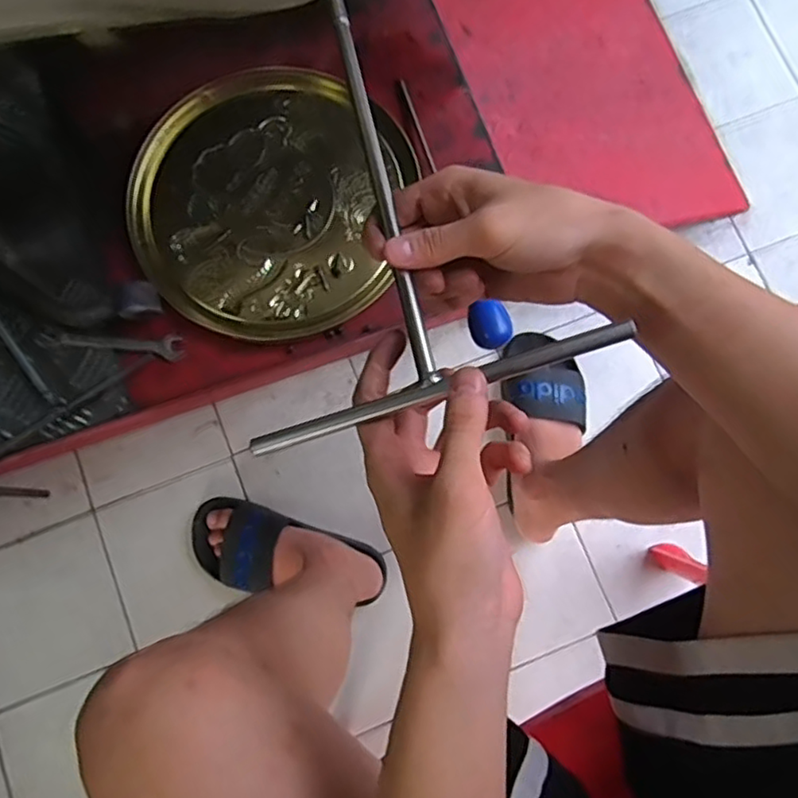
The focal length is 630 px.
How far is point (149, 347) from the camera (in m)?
0.559
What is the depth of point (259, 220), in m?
0.575
